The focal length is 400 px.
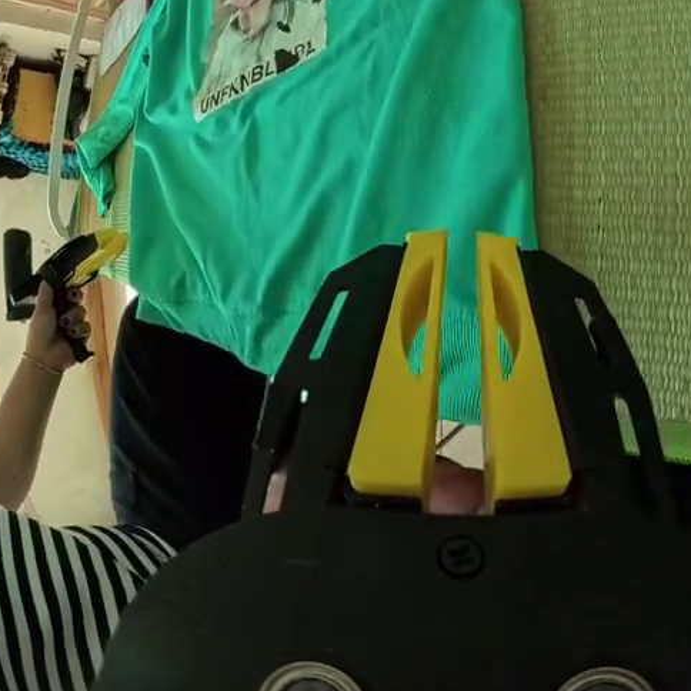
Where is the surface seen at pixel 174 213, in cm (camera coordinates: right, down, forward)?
(-18.9, -12.9, 40.6)

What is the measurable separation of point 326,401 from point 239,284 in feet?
0.898

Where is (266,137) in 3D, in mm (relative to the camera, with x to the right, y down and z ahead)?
(-71, -160, 295)

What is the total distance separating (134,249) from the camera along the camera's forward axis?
1.558 feet

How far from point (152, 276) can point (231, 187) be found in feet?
0.607

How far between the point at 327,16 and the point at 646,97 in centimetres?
23.7

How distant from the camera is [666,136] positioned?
11.6cm

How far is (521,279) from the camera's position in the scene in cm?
9.0

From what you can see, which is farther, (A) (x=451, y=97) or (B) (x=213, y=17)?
(B) (x=213, y=17)

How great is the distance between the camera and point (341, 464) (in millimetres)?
71

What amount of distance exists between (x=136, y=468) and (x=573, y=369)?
0.481m

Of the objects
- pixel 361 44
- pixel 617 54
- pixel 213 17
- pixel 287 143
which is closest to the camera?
pixel 617 54

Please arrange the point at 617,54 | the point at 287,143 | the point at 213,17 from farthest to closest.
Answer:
the point at 213,17, the point at 287,143, the point at 617,54

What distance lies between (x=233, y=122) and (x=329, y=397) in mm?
335

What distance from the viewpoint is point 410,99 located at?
19.4cm

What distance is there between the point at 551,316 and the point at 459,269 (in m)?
0.114

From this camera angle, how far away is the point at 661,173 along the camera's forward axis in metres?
0.122

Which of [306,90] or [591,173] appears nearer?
[591,173]

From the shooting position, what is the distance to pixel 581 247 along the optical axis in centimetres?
15.6

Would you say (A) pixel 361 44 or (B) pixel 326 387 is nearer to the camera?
(B) pixel 326 387

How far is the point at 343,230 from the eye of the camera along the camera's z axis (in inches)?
9.81

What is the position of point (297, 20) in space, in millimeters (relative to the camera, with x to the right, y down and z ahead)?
(-56, -253, 258)

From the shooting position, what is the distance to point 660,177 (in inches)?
4.85
